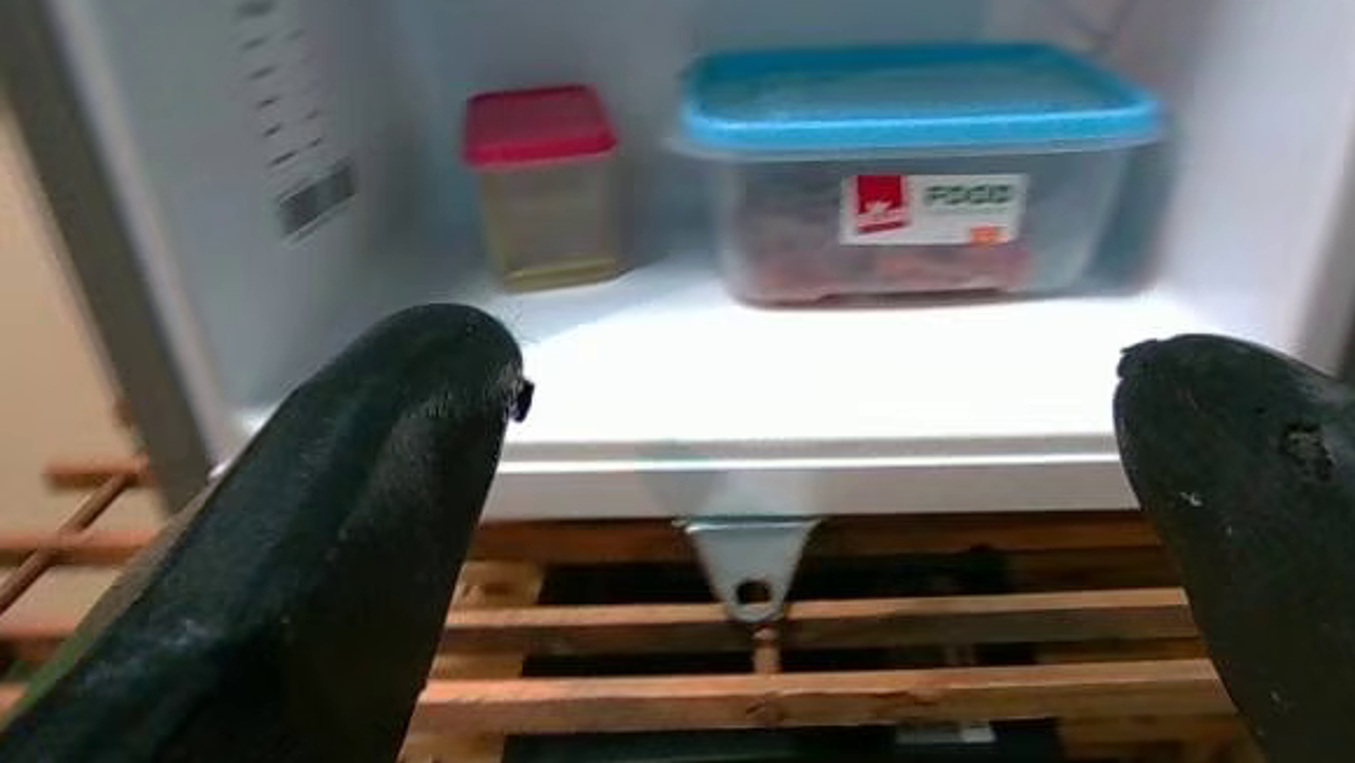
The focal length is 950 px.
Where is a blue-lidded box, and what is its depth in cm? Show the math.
Pixel: (878, 169)
Edges: (713, 178), (1128, 162)
Apparent size = √((1128 − 713)² + (178 − 162)²) = 415 px
Physical size ≈ 15.9 cm
Distance = focal length × physical size ÷ apparent size = 950 × 15.9 ÷ 415 = 36.4 cm
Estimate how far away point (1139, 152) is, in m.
0.381
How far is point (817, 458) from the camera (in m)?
0.329
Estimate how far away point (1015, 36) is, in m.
0.452
